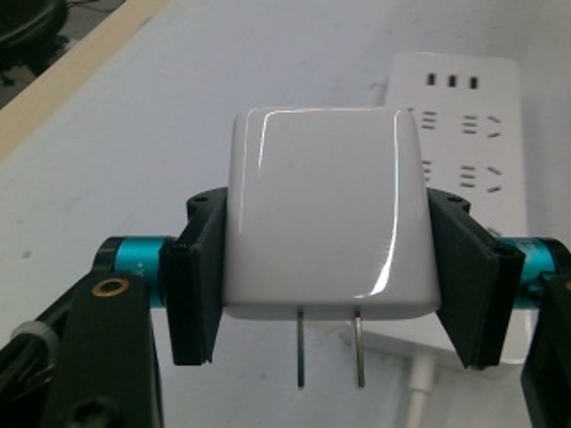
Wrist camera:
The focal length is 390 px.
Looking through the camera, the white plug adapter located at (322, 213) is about 94mm away.
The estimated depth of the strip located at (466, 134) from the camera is 241mm.
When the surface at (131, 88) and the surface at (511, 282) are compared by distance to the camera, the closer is the surface at (511, 282).
